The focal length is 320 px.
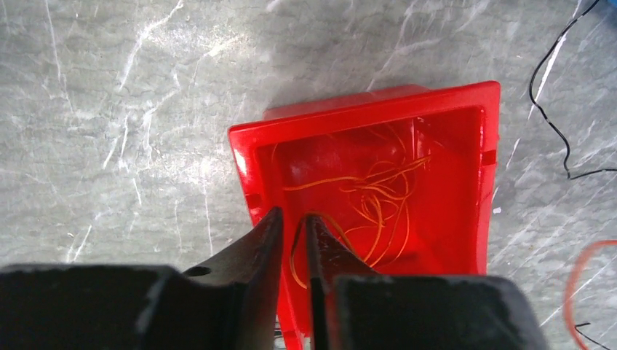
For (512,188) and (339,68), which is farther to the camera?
(512,188)

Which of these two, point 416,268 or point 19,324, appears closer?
point 19,324

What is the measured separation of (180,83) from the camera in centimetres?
19.6

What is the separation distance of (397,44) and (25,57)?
0.735 ft

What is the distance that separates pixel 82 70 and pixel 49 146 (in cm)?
5.8

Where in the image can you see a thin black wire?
(548, 121)

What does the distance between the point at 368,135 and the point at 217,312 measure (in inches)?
7.25

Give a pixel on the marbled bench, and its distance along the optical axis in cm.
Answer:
[109,109], 19.8 cm

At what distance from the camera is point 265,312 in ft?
0.290

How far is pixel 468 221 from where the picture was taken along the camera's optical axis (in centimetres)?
16.4

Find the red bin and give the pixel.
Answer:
(364,105)

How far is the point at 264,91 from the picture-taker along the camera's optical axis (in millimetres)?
203

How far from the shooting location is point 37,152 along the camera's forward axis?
8.06 inches

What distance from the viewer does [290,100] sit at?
8.14 inches

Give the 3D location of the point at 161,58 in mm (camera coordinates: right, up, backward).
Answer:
(-89, 72, -190)

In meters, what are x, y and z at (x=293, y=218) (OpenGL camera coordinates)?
(-0.010, -0.030, -0.228)

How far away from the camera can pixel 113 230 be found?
23.2 cm

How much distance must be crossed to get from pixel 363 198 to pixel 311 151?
5.4cm

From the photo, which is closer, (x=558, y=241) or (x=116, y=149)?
(x=116, y=149)

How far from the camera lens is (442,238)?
20.3 centimetres
